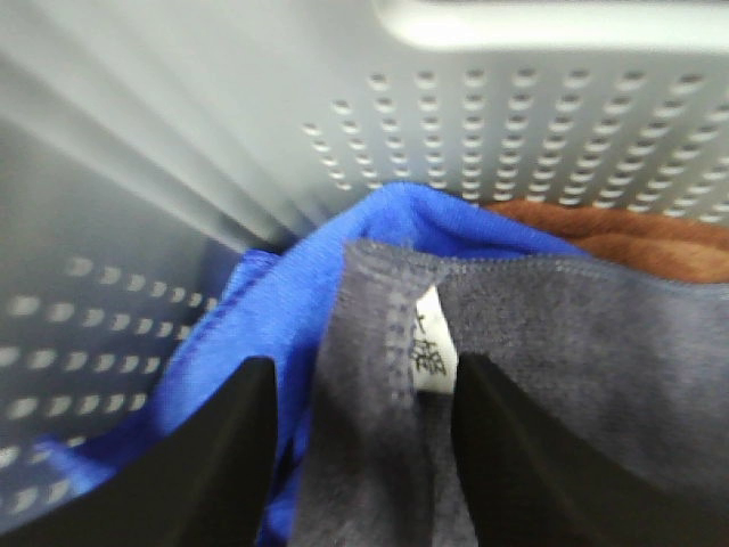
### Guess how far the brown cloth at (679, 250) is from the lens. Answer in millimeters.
169 millimeters.

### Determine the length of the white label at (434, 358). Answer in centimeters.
2.3 centimeters.

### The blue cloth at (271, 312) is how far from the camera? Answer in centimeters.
16.3 centimeters.

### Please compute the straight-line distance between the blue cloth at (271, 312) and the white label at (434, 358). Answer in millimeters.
50 millimeters.

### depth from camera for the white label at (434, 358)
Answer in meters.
0.142 meters.

